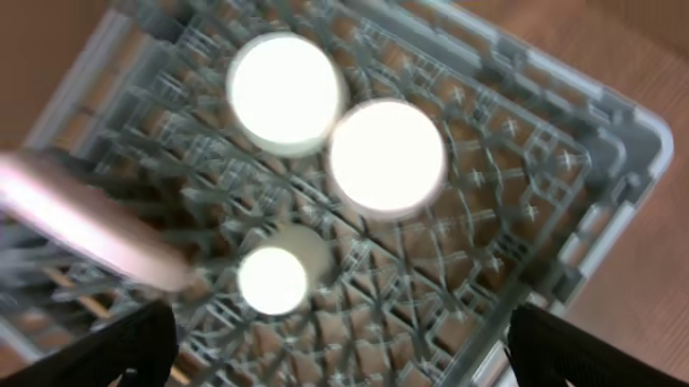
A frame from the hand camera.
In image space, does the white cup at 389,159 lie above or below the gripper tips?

above

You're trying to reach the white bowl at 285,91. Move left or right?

left

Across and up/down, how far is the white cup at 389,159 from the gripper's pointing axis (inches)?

right by 1.6 in; down by 1.1 in

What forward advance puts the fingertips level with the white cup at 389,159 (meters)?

around 0.214 m

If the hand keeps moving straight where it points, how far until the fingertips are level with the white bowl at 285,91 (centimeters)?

around 25.1 cm

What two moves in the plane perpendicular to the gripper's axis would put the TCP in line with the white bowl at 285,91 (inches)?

left by 2.0 in; up by 0.9 in

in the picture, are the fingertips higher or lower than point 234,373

higher

